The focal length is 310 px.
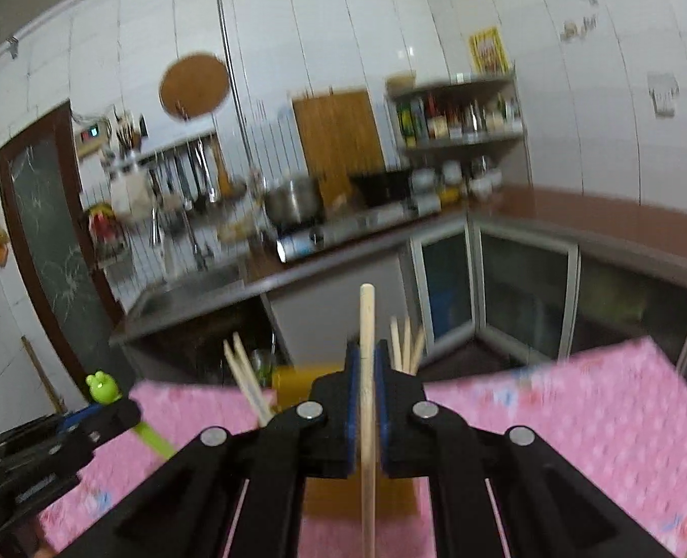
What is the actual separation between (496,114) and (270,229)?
1271mm

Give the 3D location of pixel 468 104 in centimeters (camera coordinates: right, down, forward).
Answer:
(68.0, -97.1, 143.7)

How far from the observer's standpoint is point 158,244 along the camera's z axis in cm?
108.9

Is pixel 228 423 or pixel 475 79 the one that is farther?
pixel 475 79

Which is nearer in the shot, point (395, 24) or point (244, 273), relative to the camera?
point (244, 273)

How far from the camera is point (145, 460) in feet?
1.243

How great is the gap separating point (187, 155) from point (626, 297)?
1.843 metres

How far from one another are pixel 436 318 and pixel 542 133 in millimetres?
1111

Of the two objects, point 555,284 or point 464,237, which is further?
point 464,237

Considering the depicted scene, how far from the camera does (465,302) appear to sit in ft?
4.647

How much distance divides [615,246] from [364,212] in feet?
3.023

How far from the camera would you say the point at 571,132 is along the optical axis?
1075 mm

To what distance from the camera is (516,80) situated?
48.12 inches

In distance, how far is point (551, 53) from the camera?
94.1 cm

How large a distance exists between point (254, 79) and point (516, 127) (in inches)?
54.33

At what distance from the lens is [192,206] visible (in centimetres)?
128.2

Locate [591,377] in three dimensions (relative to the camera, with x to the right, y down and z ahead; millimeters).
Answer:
(358, 150, 332)

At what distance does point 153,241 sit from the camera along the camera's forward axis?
3.523 ft

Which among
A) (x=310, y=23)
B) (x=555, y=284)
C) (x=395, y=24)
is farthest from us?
(x=395, y=24)

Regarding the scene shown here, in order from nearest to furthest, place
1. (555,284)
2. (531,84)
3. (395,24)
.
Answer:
(555,284) → (531,84) → (395,24)

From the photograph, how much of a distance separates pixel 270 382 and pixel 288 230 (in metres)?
0.632

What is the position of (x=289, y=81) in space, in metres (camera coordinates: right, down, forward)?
(-0.295, -1.012, 1.367)

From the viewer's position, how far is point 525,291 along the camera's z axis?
111.6 cm
